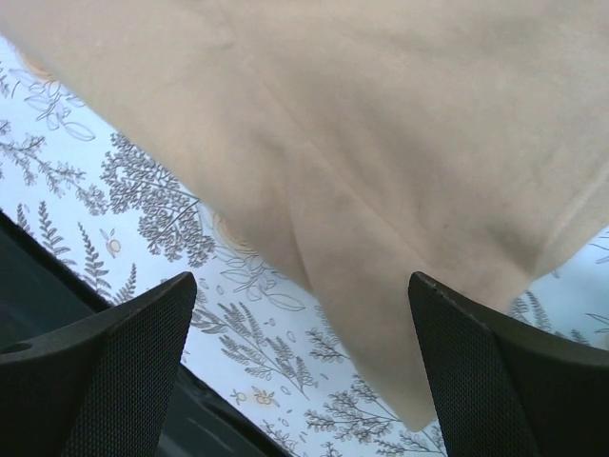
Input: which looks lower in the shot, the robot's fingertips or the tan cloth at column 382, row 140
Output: The robot's fingertips
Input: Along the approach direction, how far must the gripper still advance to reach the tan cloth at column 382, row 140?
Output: Around 5.6 cm
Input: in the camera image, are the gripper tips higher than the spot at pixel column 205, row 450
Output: Yes
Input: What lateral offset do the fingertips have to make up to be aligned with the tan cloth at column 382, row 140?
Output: Right by 3.5 cm
